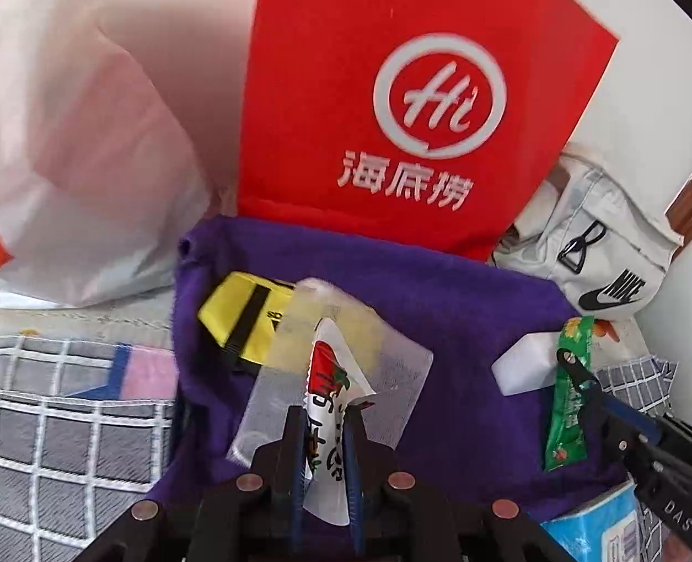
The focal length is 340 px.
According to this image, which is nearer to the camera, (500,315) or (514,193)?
(514,193)

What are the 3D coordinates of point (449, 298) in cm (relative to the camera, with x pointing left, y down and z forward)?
(-8.9, 1.3, 28.4)

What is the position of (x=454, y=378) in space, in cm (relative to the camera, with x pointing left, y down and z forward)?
(-8.2, 7.1, 23.8)

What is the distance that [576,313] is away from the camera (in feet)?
0.943

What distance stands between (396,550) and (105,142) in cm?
19.0

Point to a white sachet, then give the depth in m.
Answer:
(328, 389), 0.111 m

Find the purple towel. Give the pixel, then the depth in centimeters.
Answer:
(466,333), 26.9 centimeters

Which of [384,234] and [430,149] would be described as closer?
[430,149]

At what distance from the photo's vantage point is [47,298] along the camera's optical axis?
157mm

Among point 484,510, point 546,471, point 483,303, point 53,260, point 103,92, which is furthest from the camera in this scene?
point 483,303

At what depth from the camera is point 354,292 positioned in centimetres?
25.7

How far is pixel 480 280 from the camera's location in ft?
0.941

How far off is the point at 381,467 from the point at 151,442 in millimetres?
148

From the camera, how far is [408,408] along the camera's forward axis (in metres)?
0.182

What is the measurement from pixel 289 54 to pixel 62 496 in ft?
0.917

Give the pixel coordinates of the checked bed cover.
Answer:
[25, 433]

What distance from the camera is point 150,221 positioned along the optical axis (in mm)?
178

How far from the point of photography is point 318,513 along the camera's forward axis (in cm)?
9.9

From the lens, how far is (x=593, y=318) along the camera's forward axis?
0.226 meters

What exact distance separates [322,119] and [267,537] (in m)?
0.202
